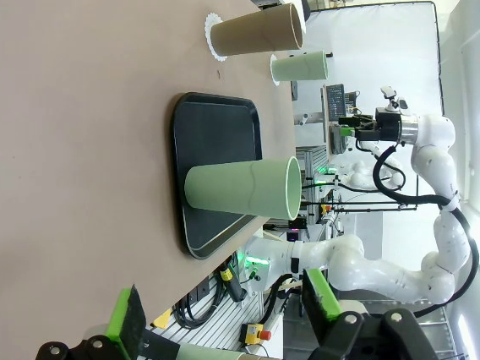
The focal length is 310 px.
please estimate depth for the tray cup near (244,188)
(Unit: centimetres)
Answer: 40.3 cm
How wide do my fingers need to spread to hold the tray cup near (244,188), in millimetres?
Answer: 72 mm
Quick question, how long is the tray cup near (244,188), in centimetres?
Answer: 17.4 cm
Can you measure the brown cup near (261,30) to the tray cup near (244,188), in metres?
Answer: 0.279 m
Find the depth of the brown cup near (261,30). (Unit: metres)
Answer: 0.488 m
